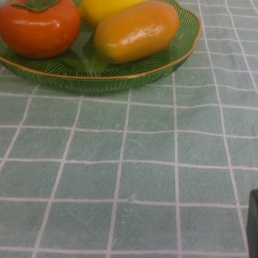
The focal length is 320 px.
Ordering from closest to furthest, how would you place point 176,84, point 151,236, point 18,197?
1. point 151,236
2. point 18,197
3. point 176,84

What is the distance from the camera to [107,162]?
281mm

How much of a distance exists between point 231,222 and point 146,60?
229mm

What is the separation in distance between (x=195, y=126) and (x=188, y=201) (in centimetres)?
8.7

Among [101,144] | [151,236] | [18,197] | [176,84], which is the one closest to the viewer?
[151,236]

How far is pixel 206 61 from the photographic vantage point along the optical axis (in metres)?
0.397

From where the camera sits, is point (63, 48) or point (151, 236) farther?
point (63, 48)

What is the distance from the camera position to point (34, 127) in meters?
0.314

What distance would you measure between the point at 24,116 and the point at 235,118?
0.675ft

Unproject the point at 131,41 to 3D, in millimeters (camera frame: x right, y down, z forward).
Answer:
(3, -96, 360)

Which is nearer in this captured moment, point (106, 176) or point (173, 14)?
point (106, 176)

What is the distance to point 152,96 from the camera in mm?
346

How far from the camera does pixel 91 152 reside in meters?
0.290

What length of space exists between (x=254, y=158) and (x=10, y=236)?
0.204 metres

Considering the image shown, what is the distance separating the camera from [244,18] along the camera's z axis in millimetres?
487

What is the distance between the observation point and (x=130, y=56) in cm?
37.2

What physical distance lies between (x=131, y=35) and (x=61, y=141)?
141 millimetres

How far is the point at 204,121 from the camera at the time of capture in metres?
0.316

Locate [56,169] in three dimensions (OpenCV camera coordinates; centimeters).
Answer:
(-5.9, 3.4, 27.7)

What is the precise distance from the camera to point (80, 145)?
0.972 ft

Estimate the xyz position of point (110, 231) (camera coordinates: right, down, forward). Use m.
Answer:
(-0.013, 0.073, 0.234)

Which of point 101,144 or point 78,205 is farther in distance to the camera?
point 101,144

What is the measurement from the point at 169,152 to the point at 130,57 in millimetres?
138
